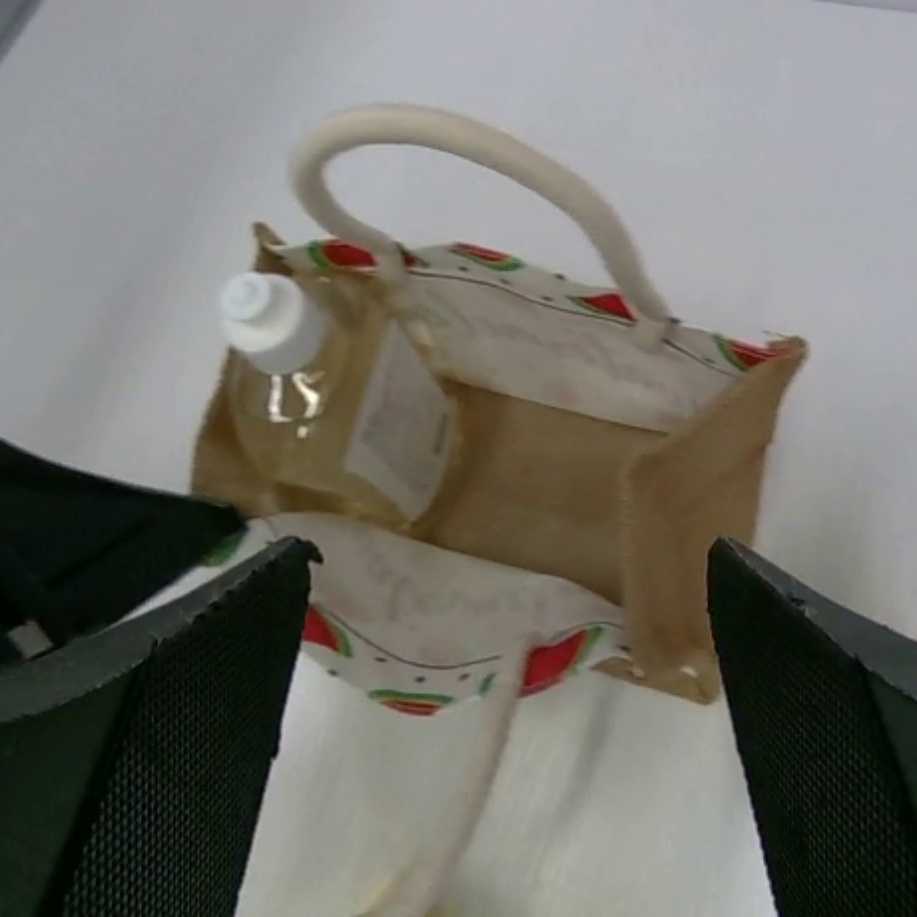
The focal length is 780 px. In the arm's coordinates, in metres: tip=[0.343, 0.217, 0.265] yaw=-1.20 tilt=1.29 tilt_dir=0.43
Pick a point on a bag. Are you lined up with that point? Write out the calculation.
Bag: at (618, 423)
Spot straight below the gripper: (573, 648)
Offset right in the picture ≈ 0.015 m
Offset up in the picture ≈ 0.130 m
Picture right, in the arm's axes = (cos(yaw), sin(yaw)) = (cos(-1.20), sin(-1.20)) = (0.362, -0.932)
Picture up, in the arm's axes = (-sin(yaw), cos(yaw)) = (0.932, 0.362)
Move = offset right × picture right + offset up × picture up = 0.015 × (0.362, -0.932) + 0.130 × (0.932, 0.362) = (0.127, 0.033) m
New position = tip + move = (0.343, 0.217) + (0.127, 0.033) = (0.470, 0.250) m
Length of the move = √(0.127² + 0.033²) = 0.131 m
Lined up (within 0.02 m)? 0.131 ≥ 0.02, so no
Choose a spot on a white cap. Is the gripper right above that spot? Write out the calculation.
White cap: at (274, 323)
Spot straight below the gripper: (573, 648)
Offset right in the picture ≈ -0.094 m
Offset up in the picture ≈ 0.103 m
Picture right, in the arm's axes = (cos(yaw), sin(yaw)) = (cos(-1.20), sin(-1.20)) = (0.362, -0.932)
Picture up, in the arm's axes = (-sin(yaw), cos(yaw)) = (0.932, 0.362)
Move = offset right × picture right + offset up × picture up = -0.094 × (0.362, -0.932) + 0.103 × (0.932, 0.362) = (0.062, 0.125) m
New position = tip + move = (0.343, 0.217) + (0.062, 0.125) = (0.405, 0.342) m
Length of the move = √(0.062² + 0.125²) = 0.140 m
Lined up (within 0.02 m)? 0.140 ≥ 0.02, so no
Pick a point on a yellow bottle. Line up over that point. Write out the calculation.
Yellow bottle: at (345, 417)
Spot straight below the gripper: (573, 648)
Offset right in the picture ≈ -0.082 m
Offset up in the picture ≈ 0.084 m
Picture right, in the arm's axes = (cos(yaw), sin(yaw)) = (cos(-1.20), sin(-1.20)) = (0.362, -0.932)
Picture up, in the arm's axes = (-sin(yaw), cos(yaw)) = (0.932, 0.362)
Move = offset right × picture right + offset up × picture up = -0.082 × (0.362, -0.932) + 0.084 × (0.932, 0.362) = (0.049, 0.107) m
New position = tip + move = (0.343, 0.217) + (0.049, 0.107) = (0.392, 0.324) m
Length of the move = √(0.049² + 0.107²) = 0.118 m
Already lined up (within 0.02 m)? 0.118 ≥ 0.02, so no
